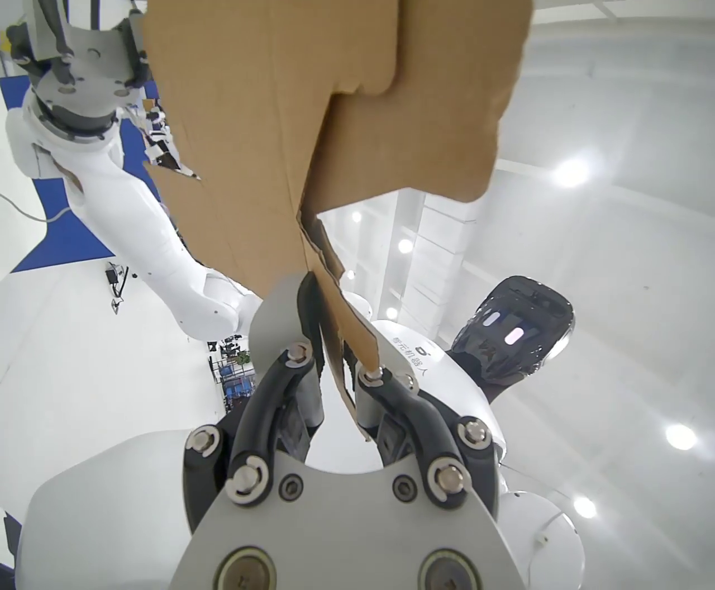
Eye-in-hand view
The difference in camera distance, the surface at (589, 425) minus the surface at (392, 507), is eleven feet.
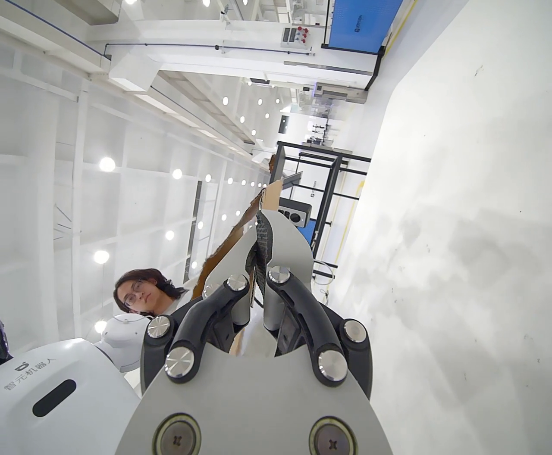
The difference in camera distance, the surface at (189, 104) minus the surface at (123, 214), is two feet.
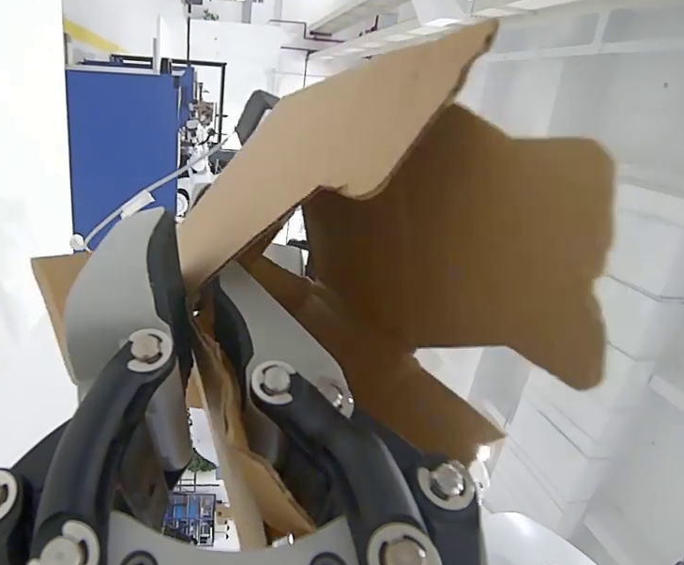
The difference in camera distance, the surface at (629, 281) minus the surface at (146, 230), is fifteen feet.
